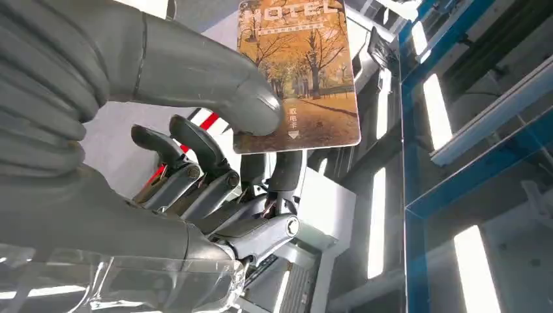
camera to pixel column 486, row 272 distance pls
Report lengths in meters. Number only. -> 1.62
Find the distance between pixel column 347, row 211 and pixel column 480, row 174. Report lengths in meters. Number only. -> 2.22
What's the range from the camera to pixel column 458, row 27? Report lengths in meters. Number only. -> 3.88
